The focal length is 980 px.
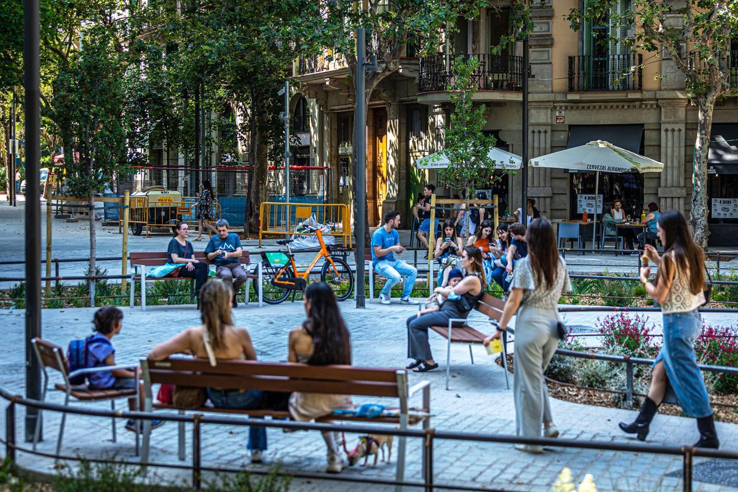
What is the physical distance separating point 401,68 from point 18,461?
26790mm

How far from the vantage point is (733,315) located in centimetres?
1492

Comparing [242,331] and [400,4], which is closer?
[242,331]

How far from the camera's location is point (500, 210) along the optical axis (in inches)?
1248

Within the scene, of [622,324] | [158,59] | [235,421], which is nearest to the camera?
[235,421]

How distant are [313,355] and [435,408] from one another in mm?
2339

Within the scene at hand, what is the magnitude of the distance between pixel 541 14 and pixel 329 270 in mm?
17414

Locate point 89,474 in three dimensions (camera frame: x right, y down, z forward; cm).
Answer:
(-169, 138, 589)

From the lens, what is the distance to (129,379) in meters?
7.00

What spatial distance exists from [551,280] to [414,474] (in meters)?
1.64

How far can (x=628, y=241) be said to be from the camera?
26672 millimetres

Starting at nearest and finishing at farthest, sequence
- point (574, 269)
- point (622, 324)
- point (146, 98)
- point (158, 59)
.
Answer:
point (622, 324)
point (574, 269)
point (158, 59)
point (146, 98)

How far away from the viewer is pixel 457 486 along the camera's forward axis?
5.79m

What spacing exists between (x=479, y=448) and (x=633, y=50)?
64.4 ft

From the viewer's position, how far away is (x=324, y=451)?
692cm

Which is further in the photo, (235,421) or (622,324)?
(622,324)

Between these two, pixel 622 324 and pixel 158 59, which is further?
pixel 158 59

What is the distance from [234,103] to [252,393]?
33917 millimetres

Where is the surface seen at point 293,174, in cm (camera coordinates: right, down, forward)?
(-267, -249, 3428)

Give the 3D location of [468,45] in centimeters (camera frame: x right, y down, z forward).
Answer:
(326, -657, 3206)

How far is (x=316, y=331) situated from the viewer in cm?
630

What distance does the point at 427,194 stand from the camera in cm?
2605

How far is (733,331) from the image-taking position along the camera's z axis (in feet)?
39.3
